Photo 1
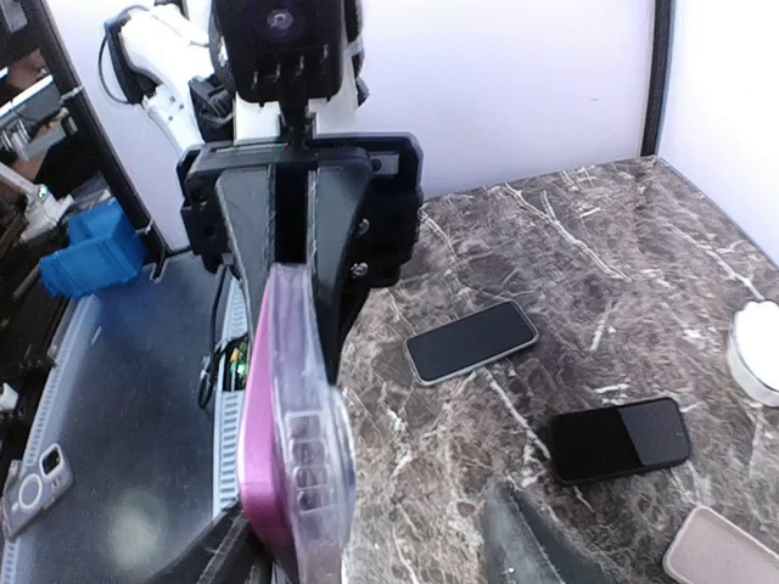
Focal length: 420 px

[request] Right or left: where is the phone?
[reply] Right
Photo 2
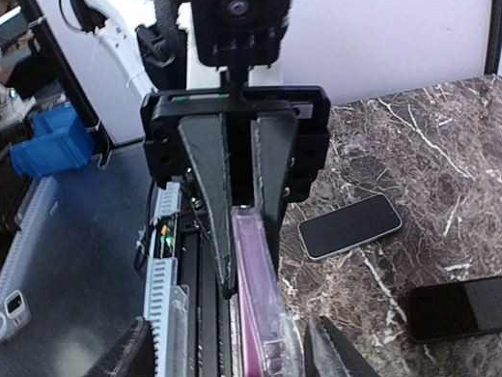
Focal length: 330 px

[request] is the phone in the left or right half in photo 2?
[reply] Right
